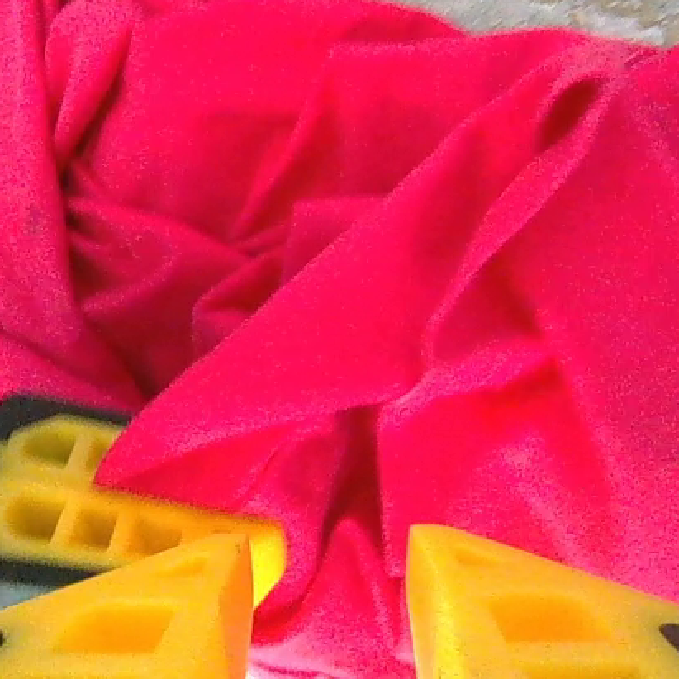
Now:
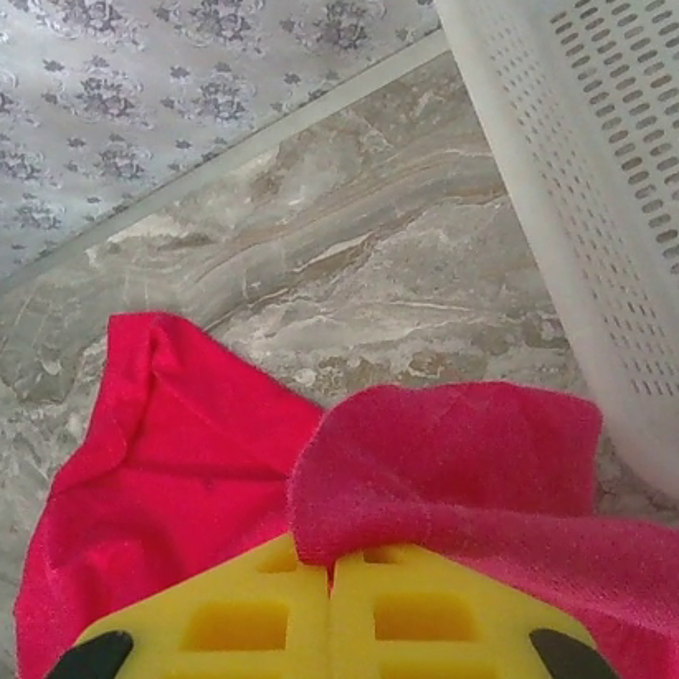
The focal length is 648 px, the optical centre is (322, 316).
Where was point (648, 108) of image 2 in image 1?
out of view
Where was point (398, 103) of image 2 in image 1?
out of view
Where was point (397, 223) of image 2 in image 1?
out of view
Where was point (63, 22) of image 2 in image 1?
out of view
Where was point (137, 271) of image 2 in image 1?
out of view
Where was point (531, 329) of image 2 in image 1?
out of view
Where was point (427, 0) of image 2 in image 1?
out of view
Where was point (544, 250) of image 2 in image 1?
out of view
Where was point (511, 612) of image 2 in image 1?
on the gripper
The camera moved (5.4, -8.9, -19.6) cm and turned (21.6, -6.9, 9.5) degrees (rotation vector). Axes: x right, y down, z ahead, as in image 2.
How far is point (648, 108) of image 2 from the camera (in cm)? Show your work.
Match in image 1: out of view, so can't triangulate
Estimated depth ~ 36.4 cm
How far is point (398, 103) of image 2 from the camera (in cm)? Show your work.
Match in image 1: out of view, so can't triangulate
Estimated depth ~ 46.3 cm
